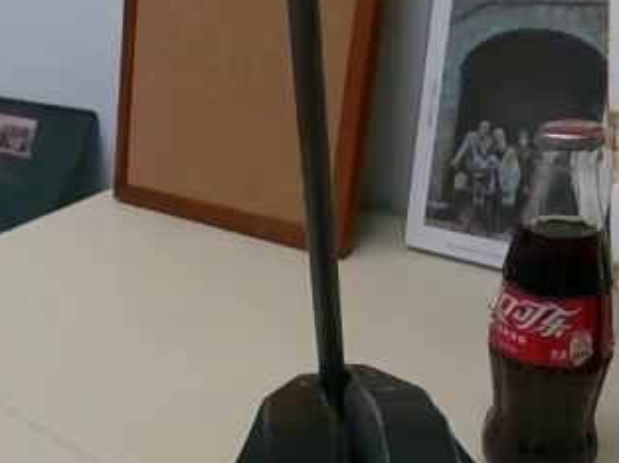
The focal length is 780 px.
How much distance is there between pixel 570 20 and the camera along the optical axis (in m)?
0.55

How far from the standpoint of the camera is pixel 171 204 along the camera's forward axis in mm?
749

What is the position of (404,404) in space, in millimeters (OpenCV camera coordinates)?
(10, 18, 80)

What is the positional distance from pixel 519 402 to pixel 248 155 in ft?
1.27

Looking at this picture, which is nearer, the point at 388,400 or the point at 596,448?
the point at 388,400

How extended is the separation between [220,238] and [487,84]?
257mm

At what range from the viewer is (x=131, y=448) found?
1.380 ft

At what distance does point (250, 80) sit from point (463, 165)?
19.9cm

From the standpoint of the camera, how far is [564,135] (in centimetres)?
33.5

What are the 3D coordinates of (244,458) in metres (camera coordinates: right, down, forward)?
(-0.006, 0.022, 0.075)

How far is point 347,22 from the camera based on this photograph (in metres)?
0.63

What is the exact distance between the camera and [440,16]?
614 millimetres

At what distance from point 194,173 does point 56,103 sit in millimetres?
345

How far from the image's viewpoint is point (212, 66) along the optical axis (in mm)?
709

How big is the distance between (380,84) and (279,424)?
62.5 centimetres

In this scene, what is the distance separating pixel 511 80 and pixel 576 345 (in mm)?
285

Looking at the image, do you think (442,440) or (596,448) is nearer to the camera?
(442,440)

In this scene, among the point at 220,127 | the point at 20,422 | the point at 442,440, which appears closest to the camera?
the point at 442,440

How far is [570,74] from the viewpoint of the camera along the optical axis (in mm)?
557

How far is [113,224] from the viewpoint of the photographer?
2.417 ft

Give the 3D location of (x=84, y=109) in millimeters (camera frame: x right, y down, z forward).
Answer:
(-274, -147, 951)

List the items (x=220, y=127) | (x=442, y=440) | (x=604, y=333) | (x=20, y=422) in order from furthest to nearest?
(x=220, y=127)
(x=20, y=422)
(x=604, y=333)
(x=442, y=440)
